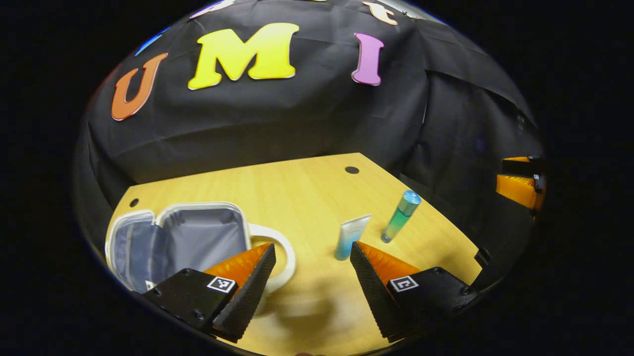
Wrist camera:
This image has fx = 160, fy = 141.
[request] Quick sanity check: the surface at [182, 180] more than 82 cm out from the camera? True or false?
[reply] False
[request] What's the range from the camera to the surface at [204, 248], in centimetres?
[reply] 22.8 cm
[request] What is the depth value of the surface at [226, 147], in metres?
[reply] 0.470 m
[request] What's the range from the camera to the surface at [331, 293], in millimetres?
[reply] 203 mm
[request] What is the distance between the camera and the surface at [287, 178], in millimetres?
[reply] 506 mm
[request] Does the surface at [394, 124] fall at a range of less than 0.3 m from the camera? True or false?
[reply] False
